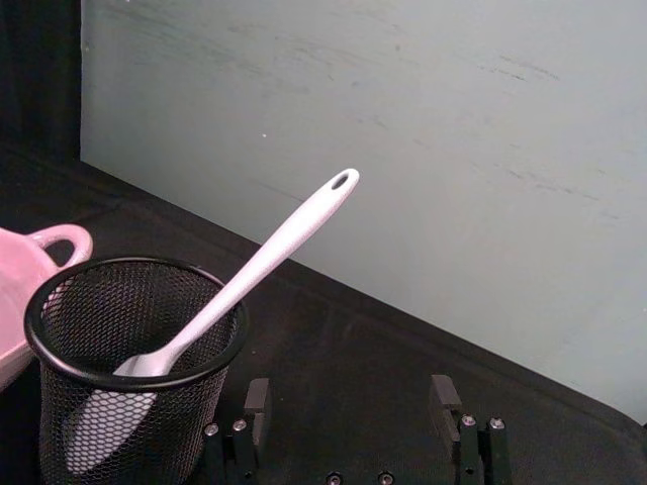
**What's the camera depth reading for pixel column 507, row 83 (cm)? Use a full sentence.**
From where the picture was taken, pixel column 507, row 83 is about 59.0 cm away.

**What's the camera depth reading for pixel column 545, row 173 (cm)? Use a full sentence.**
From where the picture was taken, pixel column 545, row 173 is about 61.7 cm away.

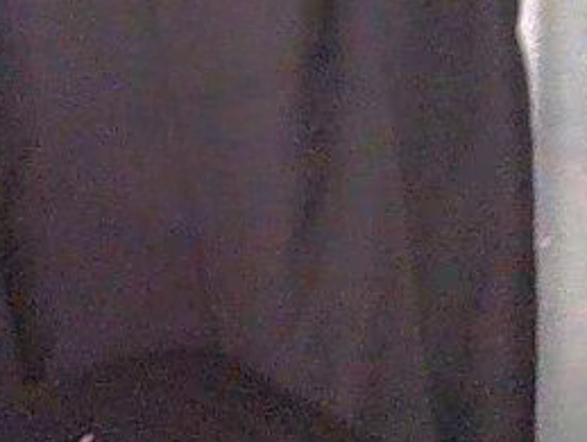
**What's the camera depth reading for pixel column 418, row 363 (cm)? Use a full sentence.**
From where the picture was taken, pixel column 418, row 363 is about 91.3 cm away.

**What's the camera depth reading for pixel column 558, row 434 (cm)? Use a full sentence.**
From where the picture was taken, pixel column 558, row 434 is about 91.7 cm away.

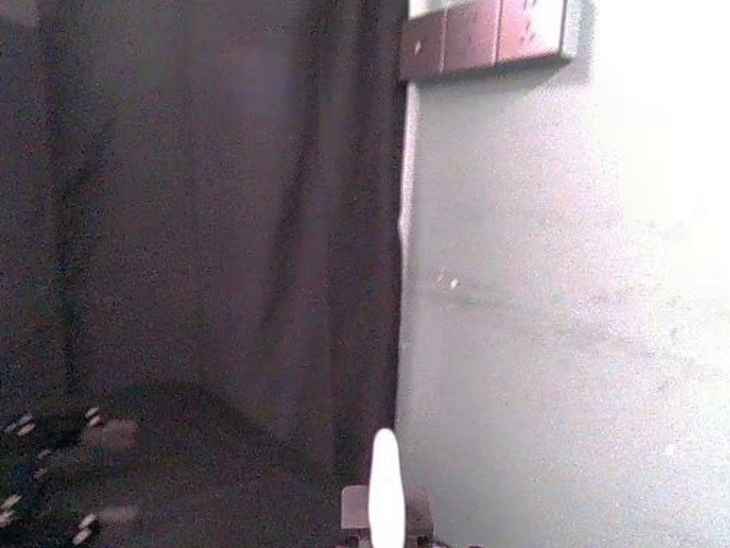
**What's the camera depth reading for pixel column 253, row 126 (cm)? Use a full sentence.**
From where the picture was taken, pixel column 253, row 126 is about 82.4 cm away.

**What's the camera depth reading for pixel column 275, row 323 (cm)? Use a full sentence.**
From where the picture was taken, pixel column 275, row 323 is about 88.3 cm away.

